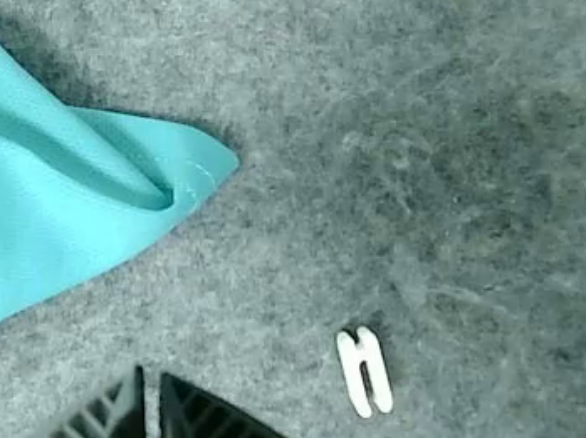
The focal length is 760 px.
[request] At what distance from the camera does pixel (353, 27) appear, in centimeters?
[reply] 19 centimeters.
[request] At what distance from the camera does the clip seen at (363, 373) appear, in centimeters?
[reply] 19 centimeters.
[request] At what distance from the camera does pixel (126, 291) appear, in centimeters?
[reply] 19 centimeters.
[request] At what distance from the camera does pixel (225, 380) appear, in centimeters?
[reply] 19 centimeters.
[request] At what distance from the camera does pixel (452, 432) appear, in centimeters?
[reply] 19 centimeters.
